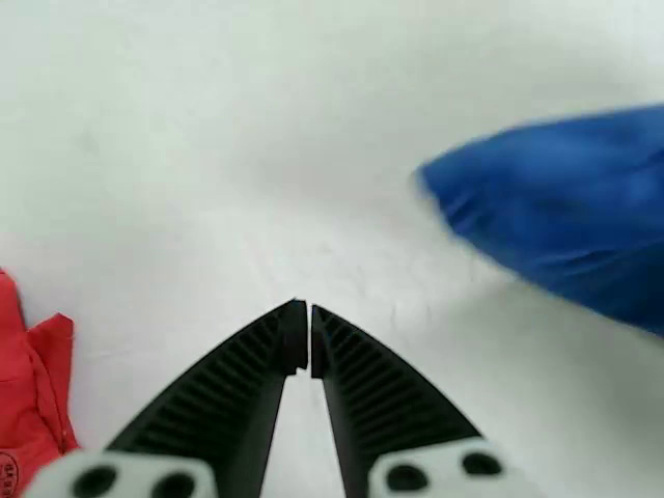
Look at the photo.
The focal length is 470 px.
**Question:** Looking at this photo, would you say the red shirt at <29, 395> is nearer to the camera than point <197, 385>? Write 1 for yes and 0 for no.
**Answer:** 0

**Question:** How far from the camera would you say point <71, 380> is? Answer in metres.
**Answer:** ~0.333 m.

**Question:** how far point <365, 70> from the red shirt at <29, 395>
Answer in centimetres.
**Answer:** ~30.1 cm.

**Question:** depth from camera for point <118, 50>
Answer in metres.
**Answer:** ~0.316 m.

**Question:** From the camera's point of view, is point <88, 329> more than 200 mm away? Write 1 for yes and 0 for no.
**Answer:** 1

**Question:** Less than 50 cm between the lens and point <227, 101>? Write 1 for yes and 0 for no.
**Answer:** 1

